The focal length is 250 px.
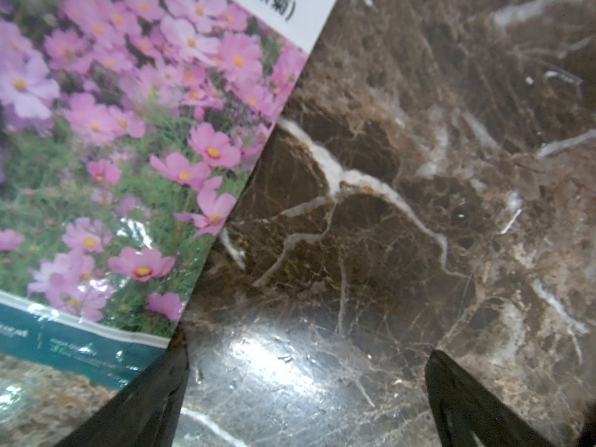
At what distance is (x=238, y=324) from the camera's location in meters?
0.098

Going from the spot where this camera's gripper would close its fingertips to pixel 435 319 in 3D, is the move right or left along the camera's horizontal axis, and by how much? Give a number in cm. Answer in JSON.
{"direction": "right", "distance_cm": 5.9}

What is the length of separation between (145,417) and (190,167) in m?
0.071

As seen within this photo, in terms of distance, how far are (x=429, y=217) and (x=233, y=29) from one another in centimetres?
9.3

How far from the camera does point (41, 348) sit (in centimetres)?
8.4

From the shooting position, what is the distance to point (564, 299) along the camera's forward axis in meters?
0.119

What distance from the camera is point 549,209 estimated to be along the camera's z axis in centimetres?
10.9

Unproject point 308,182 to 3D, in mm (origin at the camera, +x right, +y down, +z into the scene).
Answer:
(4, -14, 92)

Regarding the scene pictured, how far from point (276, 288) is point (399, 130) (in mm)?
73

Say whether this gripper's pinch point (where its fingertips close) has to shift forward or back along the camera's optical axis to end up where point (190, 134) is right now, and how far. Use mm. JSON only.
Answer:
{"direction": "back", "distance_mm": 17}

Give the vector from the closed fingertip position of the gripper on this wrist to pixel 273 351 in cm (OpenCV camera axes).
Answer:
(-1.1, -0.2, 0.7)

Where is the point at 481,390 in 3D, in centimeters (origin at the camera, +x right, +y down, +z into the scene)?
(5.3, 4.5, 7.1)

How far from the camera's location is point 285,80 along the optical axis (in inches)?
3.09

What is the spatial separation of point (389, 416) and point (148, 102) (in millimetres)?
153

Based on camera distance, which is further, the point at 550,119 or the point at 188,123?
the point at 550,119

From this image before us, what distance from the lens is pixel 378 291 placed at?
10.4 centimetres

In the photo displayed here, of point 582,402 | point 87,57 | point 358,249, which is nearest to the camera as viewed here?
point 87,57

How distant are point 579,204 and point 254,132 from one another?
0.477 ft

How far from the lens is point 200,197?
8.2cm

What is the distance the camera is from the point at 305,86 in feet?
0.283

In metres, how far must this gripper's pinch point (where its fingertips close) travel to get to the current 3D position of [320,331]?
0.014

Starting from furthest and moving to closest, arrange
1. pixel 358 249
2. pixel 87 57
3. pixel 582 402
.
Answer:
pixel 582 402 > pixel 358 249 > pixel 87 57

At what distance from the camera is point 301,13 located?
75 millimetres

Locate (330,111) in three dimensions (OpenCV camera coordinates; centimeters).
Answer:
(1.2, -3.7, 8.9)

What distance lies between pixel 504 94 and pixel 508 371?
0.398 feet

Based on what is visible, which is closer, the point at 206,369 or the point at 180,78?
the point at 180,78

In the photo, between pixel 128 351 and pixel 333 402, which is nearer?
pixel 128 351
